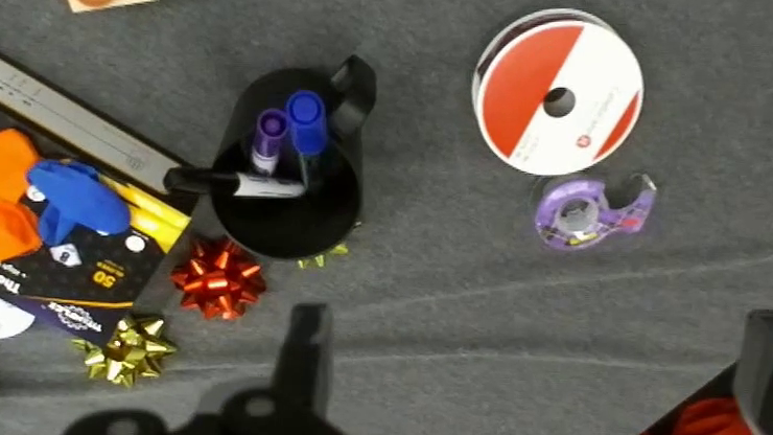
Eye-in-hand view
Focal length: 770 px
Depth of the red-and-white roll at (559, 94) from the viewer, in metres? 0.47 metres.
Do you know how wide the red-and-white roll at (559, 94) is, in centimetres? 10 centimetres.
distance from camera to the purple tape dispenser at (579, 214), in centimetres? 52 centimetres.
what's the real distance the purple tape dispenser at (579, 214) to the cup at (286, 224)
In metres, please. 0.20 metres.
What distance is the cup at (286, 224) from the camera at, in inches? 18 inches.
